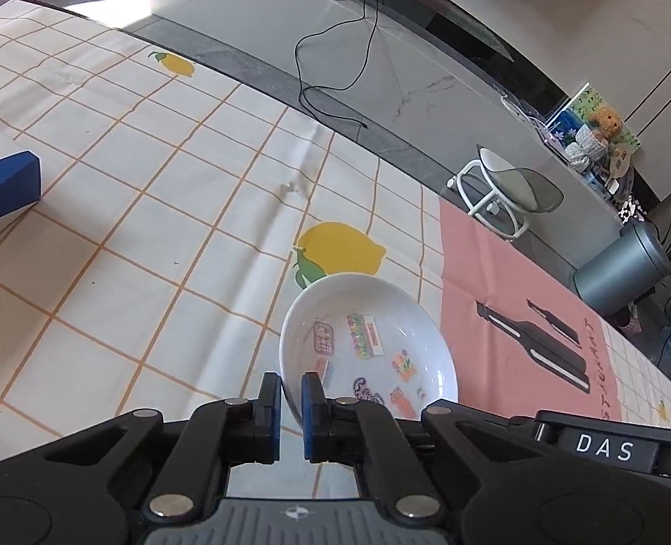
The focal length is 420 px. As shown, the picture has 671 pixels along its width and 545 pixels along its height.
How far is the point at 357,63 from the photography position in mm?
1196

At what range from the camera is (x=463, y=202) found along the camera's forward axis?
1274 millimetres

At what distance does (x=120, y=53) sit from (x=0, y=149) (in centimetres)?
18.7

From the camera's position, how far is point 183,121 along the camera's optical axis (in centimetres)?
27.3

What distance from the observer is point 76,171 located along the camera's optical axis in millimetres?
205

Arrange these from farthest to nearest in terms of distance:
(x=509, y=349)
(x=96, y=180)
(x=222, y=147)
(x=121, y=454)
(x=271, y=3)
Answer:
(x=271, y=3) → (x=509, y=349) → (x=222, y=147) → (x=96, y=180) → (x=121, y=454)

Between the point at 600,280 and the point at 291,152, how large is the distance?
5.027ft

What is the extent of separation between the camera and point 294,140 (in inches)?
12.76

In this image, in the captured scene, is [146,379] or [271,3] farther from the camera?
[271,3]

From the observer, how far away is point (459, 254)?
351 mm

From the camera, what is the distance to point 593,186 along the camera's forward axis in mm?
1388

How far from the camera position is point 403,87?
48.45 inches

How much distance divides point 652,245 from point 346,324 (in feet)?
5.200

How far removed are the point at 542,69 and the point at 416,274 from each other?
143.2 centimetres

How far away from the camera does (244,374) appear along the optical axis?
0.631ft

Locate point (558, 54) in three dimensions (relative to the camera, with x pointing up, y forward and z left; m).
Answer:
(0.794, 1.228, -0.834)

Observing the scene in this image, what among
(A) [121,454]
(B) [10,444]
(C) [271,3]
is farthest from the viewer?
(C) [271,3]

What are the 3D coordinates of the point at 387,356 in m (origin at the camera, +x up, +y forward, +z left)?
(-0.039, 0.193, -0.025)

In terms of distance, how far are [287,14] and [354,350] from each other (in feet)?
4.084

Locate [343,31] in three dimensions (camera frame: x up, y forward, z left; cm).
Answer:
(73.1, 112.9, -3.8)

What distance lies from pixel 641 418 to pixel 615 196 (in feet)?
4.568

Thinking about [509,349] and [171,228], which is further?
[509,349]

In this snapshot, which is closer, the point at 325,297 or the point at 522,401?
the point at 325,297
